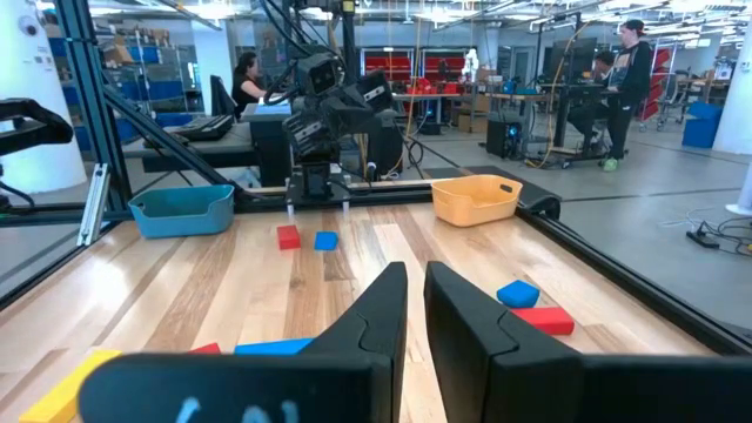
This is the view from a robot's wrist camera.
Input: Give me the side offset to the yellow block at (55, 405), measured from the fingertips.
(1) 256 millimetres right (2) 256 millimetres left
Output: 2
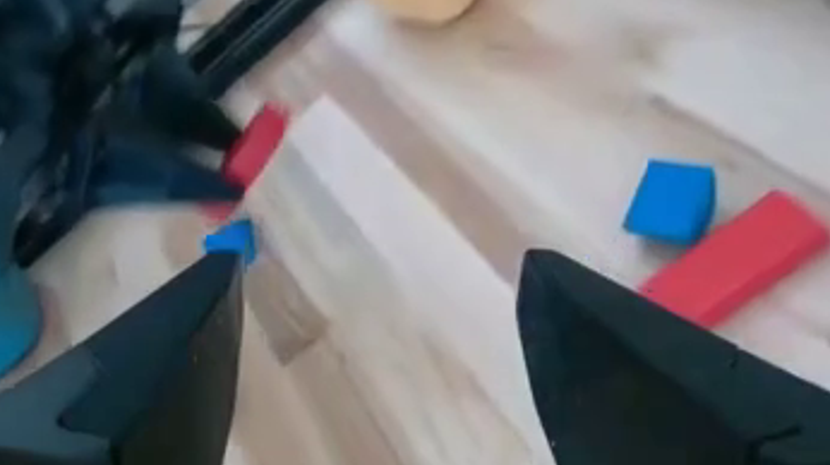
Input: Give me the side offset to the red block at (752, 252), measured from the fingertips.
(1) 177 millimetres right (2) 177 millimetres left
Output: 1
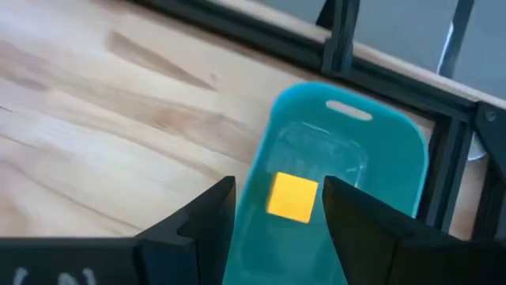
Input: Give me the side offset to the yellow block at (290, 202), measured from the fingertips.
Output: 13 millimetres right.
